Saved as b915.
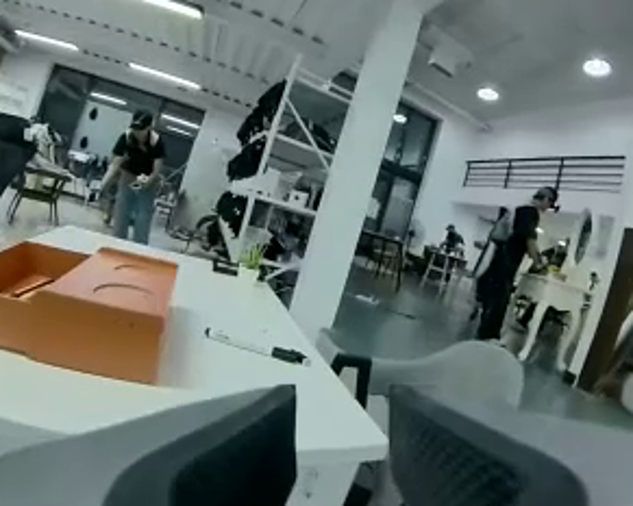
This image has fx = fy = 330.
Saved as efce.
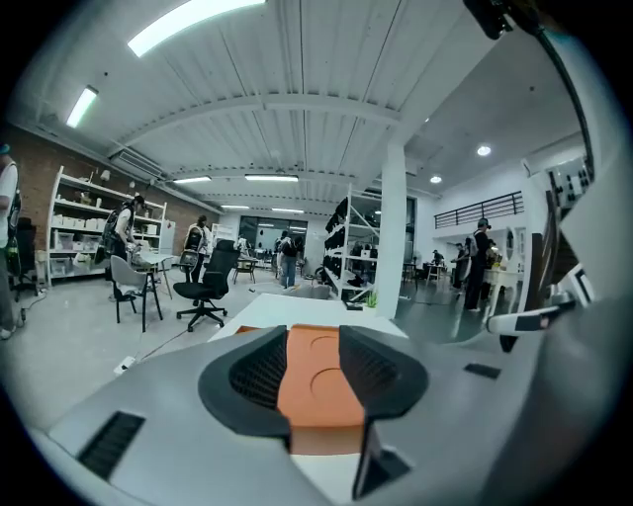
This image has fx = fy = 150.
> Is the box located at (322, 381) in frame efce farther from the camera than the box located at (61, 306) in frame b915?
no
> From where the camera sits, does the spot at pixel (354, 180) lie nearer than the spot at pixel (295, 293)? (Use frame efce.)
no
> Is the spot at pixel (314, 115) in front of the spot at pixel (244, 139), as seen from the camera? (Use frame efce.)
yes
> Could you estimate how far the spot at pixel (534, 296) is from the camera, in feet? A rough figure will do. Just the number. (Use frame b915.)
9
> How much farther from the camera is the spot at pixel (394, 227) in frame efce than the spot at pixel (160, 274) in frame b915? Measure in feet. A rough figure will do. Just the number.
4
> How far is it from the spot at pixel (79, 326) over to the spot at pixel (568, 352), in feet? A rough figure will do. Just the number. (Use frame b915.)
11
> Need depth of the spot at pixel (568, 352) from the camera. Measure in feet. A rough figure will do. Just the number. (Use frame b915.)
8
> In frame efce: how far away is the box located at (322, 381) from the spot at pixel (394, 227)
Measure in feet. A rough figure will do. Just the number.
6
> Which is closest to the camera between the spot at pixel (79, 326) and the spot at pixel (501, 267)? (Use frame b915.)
spot at pixel (79, 326)
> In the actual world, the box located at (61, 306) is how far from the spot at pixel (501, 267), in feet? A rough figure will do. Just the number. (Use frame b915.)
11
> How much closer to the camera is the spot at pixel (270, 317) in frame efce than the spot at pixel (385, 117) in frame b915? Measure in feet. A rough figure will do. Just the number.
5
